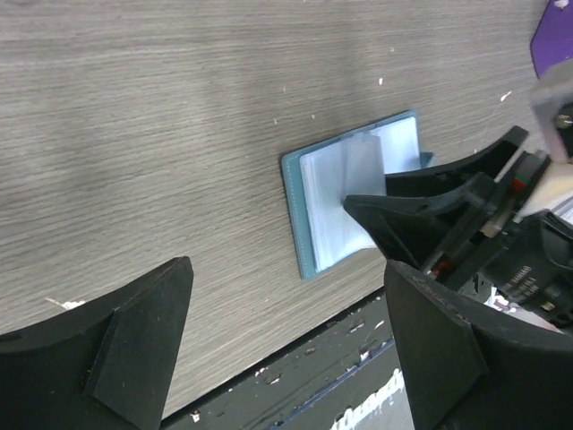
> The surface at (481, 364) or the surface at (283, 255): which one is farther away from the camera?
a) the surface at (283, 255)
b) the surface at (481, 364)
a
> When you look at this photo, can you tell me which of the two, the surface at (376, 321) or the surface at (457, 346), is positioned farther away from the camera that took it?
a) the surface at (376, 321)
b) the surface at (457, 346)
a
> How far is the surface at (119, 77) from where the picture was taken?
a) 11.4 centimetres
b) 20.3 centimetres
b
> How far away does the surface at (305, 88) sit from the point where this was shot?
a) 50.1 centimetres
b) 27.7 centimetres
b
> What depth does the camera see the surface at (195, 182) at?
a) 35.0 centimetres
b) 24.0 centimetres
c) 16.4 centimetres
b
